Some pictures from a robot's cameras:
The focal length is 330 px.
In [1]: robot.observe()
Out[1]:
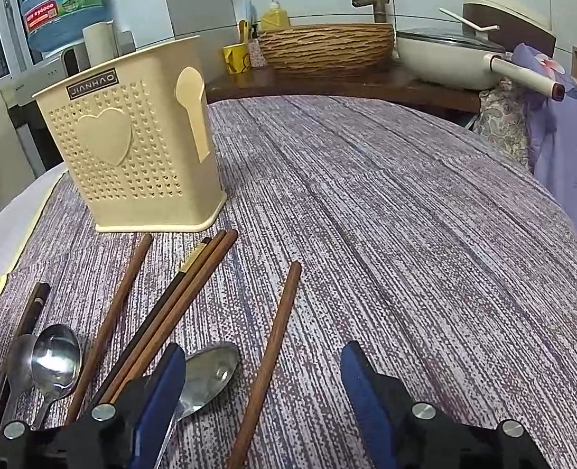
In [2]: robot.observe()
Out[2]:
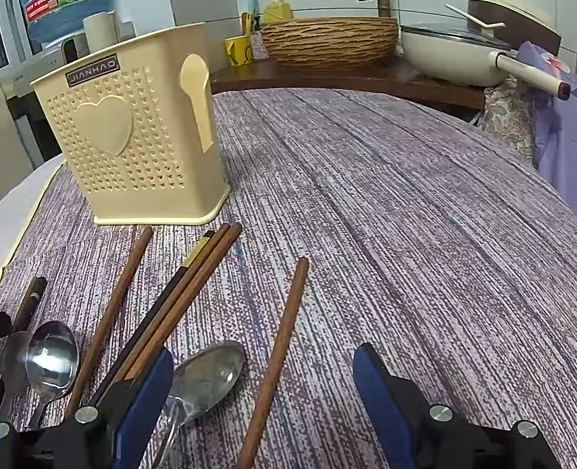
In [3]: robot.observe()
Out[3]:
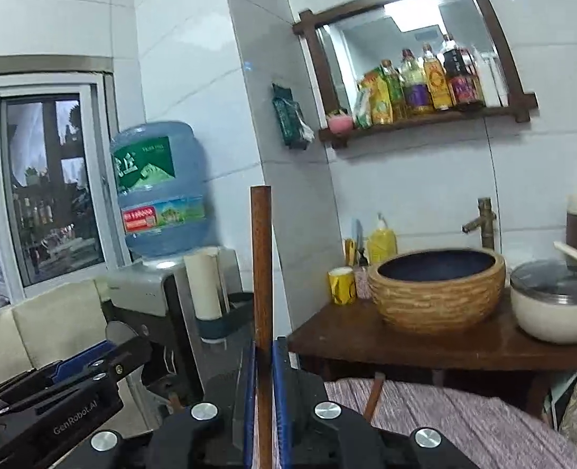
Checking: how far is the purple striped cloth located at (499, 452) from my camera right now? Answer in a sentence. Seen from the camera, the purple striped cloth located at (499, 452) lies at a depth of 30.3 cm.
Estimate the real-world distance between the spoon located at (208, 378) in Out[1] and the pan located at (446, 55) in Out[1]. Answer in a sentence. Taking depth into account, the spoon located at (208, 378) in Out[1] and the pan located at (446, 55) in Out[1] are 72.5 cm apart.
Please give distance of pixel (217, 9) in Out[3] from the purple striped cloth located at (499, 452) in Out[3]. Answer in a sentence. The distance of pixel (217, 9) in Out[3] from the purple striped cloth located at (499, 452) in Out[3] is about 124.0 cm.
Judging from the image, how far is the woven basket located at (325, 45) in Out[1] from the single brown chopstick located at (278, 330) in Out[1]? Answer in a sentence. Measured point to point, the woven basket located at (325, 45) in Out[1] and the single brown chopstick located at (278, 330) in Out[1] are 71.1 cm apart.
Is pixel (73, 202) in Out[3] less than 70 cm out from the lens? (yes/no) No.
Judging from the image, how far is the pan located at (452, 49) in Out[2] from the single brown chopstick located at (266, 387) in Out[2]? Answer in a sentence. The single brown chopstick located at (266, 387) in Out[2] lies at a distance from the pan located at (452, 49) in Out[2] of about 71.3 cm.
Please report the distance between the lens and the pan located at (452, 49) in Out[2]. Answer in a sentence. Judging by eye, the pan located at (452, 49) in Out[2] is 54.3 cm from the camera.
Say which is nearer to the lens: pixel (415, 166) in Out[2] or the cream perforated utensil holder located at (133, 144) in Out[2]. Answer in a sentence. When pixel (415, 166) in Out[2] and the cream perforated utensil holder located at (133, 144) in Out[2] are compared by distance to the camera, the closer is the cream perforated utensil holder located at (133, 144) in Out[2].
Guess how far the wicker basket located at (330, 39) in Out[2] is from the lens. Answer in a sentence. The wicker basket located at (330, 39) in Out[2] sits 65.6 cm from the camera.
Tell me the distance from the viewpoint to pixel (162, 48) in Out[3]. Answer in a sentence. Pixel (162, 48) in Out[3] has a depth from the camera of 99.1 cm.
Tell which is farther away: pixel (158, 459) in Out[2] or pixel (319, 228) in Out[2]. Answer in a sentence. Of the pair pixel (158, 459) in Out[2] and pixel (319, 228) in Out[2], the one farther out is pixel (319, 228) in Out[2].
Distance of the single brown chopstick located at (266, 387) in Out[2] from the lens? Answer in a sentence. The z-distance from the camera to the single brown chopstick located at (266, 387) in Out[2] is 14.3 cm.
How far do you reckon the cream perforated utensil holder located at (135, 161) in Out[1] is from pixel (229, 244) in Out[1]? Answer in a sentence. The real-world distance between the cream perforated utensil holder located at (135, 161) in Out[1] and pixel (229, 244) in Out[1] is approximately 10.0 cm.
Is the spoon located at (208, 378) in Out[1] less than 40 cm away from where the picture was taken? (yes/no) Yes.
